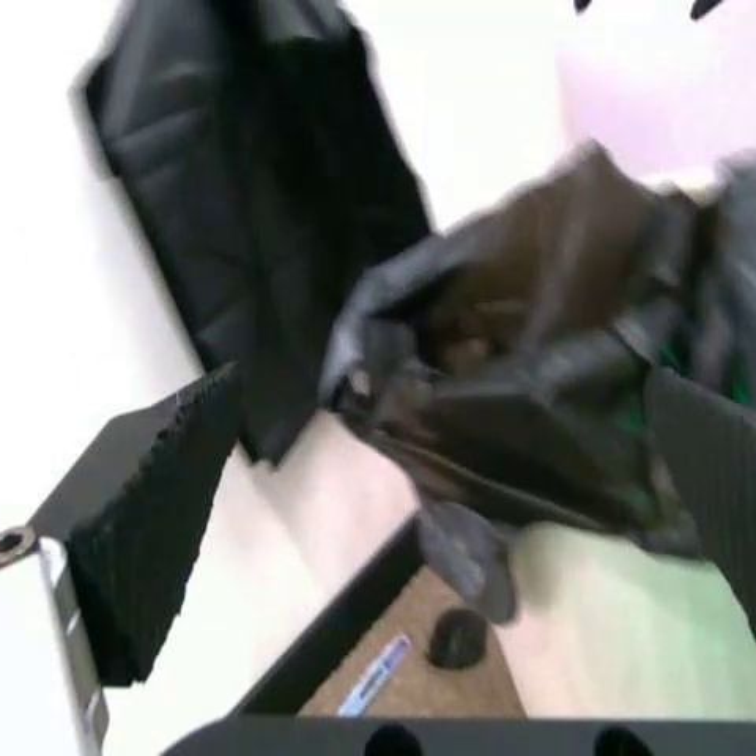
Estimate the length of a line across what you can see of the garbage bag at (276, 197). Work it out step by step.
Actual size ≈ 22.4 cm
Edges: (154, 255), (395, 141)
Size in pixels = √((395 − 154)² + (255 − 141)²) = 267 px
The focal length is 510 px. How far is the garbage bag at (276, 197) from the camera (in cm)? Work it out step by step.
Depth = focal length × actual size / size in pixels = 510 × 22.4 / 267 = 42.8 cm
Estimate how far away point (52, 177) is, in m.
0.394
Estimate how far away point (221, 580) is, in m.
0.482
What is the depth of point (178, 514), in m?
0.095
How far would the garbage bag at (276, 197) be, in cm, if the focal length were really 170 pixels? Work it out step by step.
Depth = focal length × actual size / size in pixels = 170 × 22.4 / 267 = 14.3 cm
